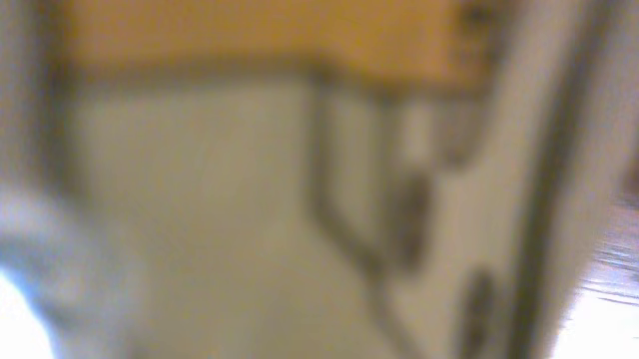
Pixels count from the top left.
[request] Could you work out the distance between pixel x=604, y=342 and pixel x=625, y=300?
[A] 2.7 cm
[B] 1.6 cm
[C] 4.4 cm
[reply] B
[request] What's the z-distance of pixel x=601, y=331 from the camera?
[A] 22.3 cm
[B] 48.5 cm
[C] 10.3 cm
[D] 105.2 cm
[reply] C
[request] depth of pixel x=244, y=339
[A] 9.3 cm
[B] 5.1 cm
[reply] A
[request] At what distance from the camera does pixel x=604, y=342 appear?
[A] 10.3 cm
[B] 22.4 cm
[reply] A
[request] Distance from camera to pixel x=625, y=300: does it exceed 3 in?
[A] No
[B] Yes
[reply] B
